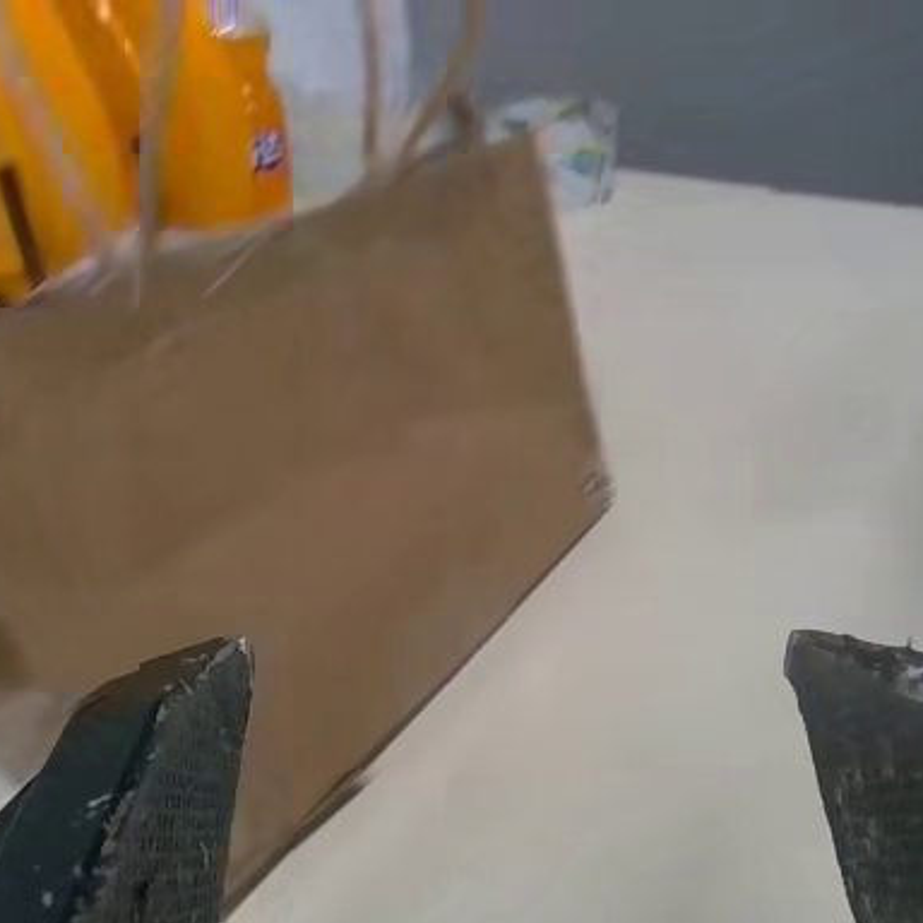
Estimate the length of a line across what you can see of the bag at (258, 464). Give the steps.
True size ≈ 13.0 cm
Endpoints: (177, 246), (369, 762)
Size in pixels = √((369 − 177)² + (762 − 246)²) = 551 px
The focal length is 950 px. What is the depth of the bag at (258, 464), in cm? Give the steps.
Distance from the camera = focal length × true size ÷ size in pixels = 950 × 13.0 ÷ 551 = 22.4 cm
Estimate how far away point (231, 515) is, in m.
0.21
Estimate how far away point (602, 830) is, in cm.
21.7
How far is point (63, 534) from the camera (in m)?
0.18
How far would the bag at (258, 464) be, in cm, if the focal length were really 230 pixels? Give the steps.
Distance from the camera = focal length × true size ÷ size in pixels = 230 × 13.0 ÷ 551 = 5.4 cm
